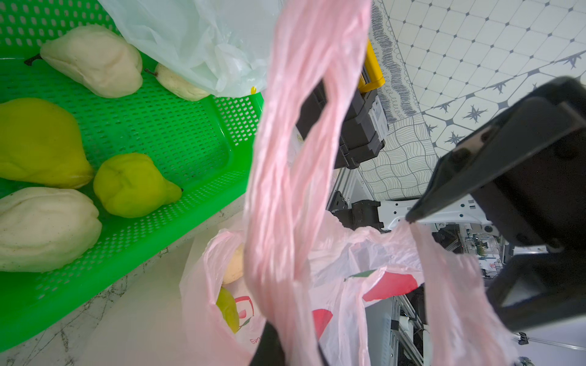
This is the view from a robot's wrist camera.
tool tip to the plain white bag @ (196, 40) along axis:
0.239 meters.
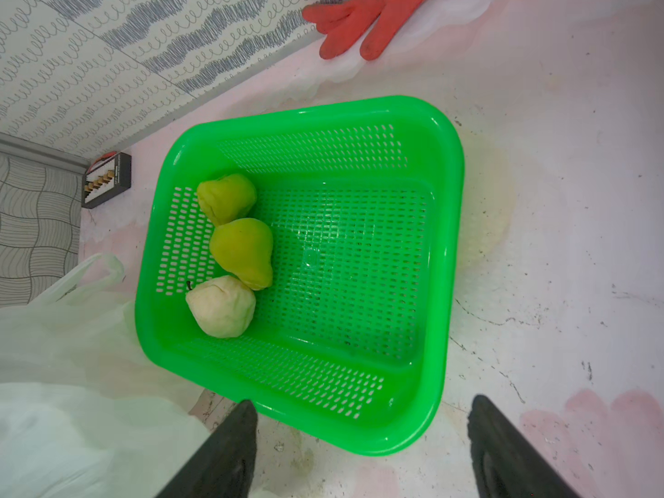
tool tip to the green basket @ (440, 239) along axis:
0.135 meters.
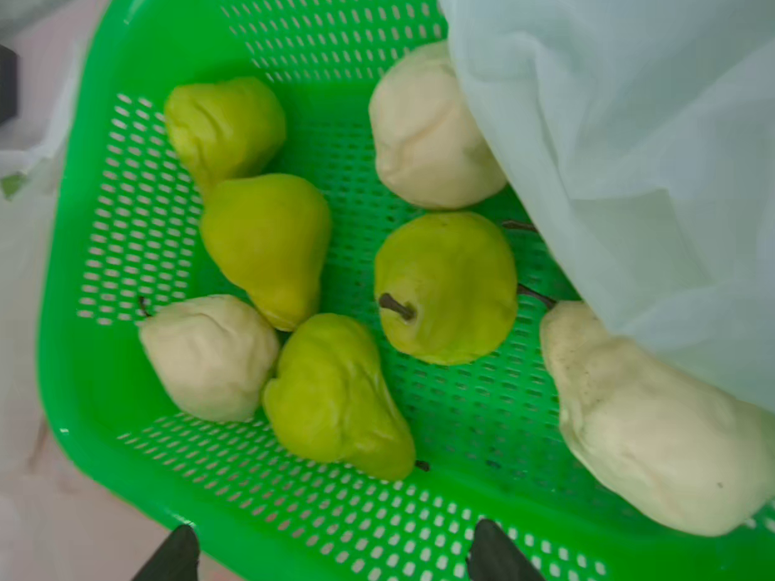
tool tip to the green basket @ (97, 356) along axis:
0.154 meters.
